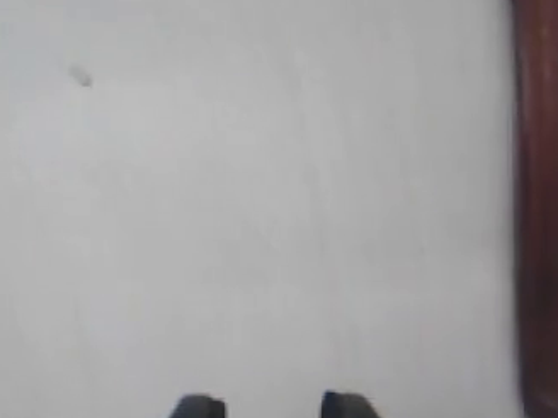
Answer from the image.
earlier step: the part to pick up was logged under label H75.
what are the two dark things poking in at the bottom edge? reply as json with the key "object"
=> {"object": "gripper fingertips"}
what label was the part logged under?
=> it was label H75
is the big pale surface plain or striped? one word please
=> plain
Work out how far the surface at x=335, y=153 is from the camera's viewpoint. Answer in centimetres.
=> 15.3 centimetres
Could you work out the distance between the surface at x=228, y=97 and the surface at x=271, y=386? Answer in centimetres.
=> 6.1 centimetres
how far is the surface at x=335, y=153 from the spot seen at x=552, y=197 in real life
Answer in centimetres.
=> 3.8 centimetres
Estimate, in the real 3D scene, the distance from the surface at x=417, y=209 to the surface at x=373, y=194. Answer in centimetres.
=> 0.9 centimetres
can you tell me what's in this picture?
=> a blurry view of a mostly empty pale surface with a small grey mark on it, a reddish-brown strip along the right edge and two dark gripper tips at the bottom.
